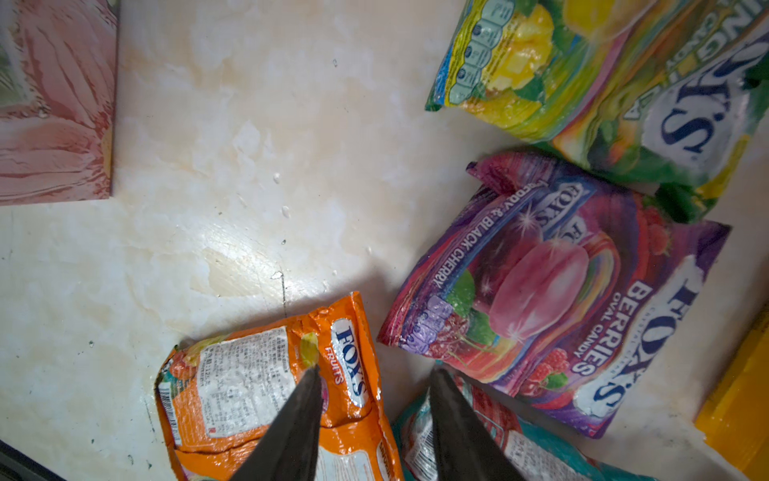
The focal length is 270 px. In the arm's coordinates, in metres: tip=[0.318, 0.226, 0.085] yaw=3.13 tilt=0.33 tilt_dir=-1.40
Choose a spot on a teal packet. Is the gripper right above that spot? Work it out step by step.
Teal packet: pixel (520, 450)
Spot straight below the gripper: (378, 296)
Gap right in the image ≈ 0.080 m
Gap up in the image ≈ -0.072 m
Image right, in the arm's axes = (cos(yaw), sin(yaw)) = (cos(3.13), sin(3.13)) = (-1.000, 0.012)
Image up, in the arm's axes = (-sin(yaw), cos(yaw)) = (-0.012, -1.000)
Move = gap right × image right + gap up × image up = 0.080 × (-1.000, 0.012) + (-0.072) × (-0.012, -1.000) = (-0.079, 0.073) m
Goal = tip + move = (0.318, 0.226) + (-0.079, 0.073) = (0.239, 0.299) m
Length of the move = √((-0.079)² + 0.073²) = 0.108 m
Lined up (within 0.02 m)? 0.108 ≥ 0.02, so no
